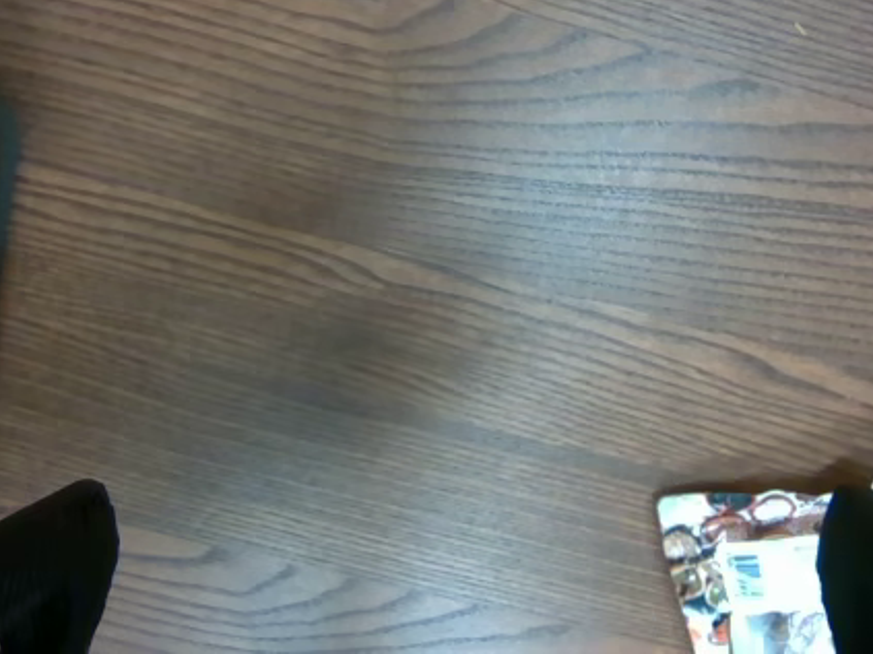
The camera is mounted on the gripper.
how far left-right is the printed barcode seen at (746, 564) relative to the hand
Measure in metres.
right: 0.148
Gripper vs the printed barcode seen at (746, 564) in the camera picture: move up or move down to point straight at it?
down
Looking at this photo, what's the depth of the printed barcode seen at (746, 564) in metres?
0.341
